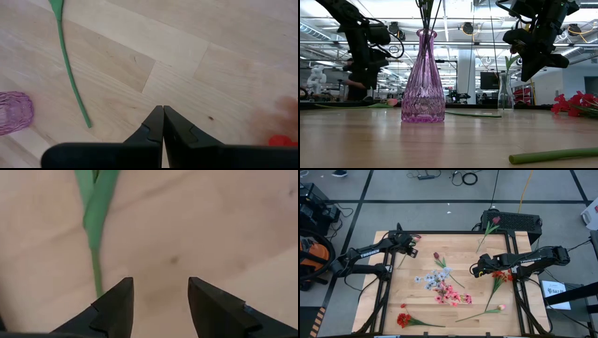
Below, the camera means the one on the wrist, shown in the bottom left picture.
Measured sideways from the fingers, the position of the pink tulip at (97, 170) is 4.6 cm to the left.
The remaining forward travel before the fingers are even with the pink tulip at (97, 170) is 9.6 cm.
